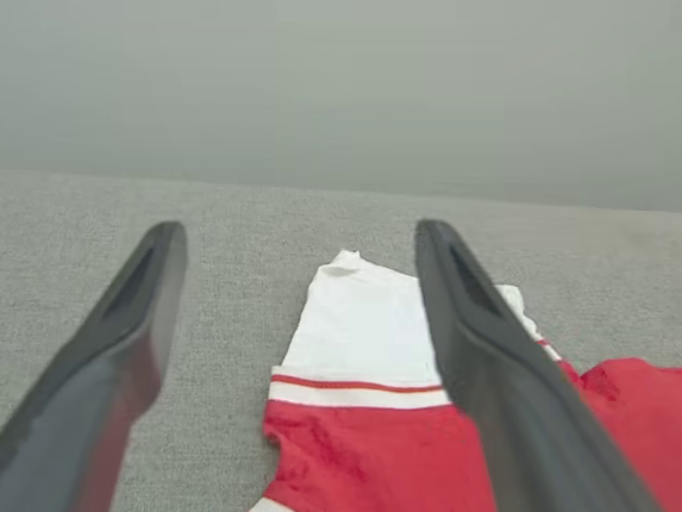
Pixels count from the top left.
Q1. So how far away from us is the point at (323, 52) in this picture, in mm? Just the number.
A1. 628

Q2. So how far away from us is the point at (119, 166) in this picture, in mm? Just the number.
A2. 678

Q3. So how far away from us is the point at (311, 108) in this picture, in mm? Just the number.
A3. 668

